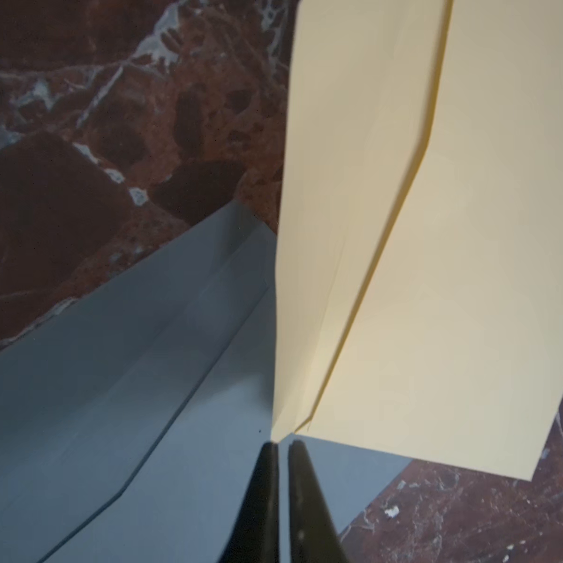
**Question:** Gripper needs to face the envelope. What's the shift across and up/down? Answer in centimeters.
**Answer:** right by 6.8 centimeters, up by 8.5 centimeters

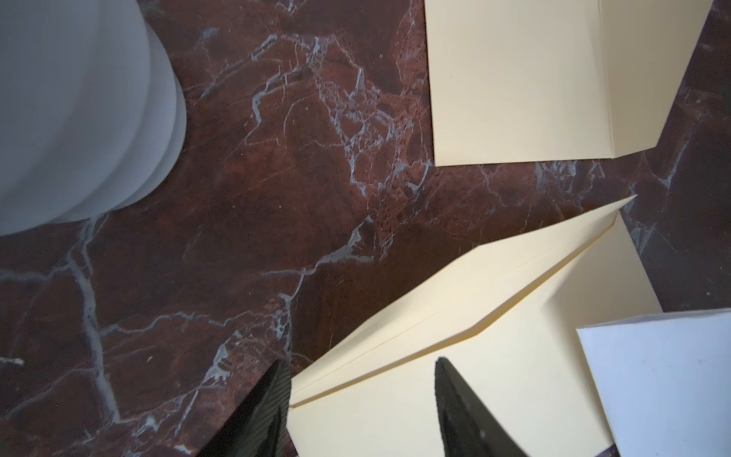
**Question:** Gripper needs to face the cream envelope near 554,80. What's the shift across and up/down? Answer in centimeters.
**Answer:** right by 11.2 centimeters, up by 9.2 centimeters

